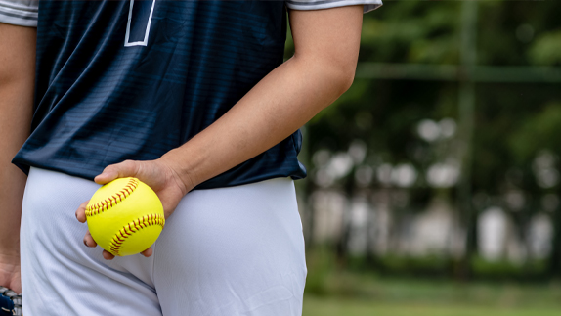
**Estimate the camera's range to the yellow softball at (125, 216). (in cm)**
roughly 123 centimeters

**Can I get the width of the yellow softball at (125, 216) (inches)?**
roughly 4 inches

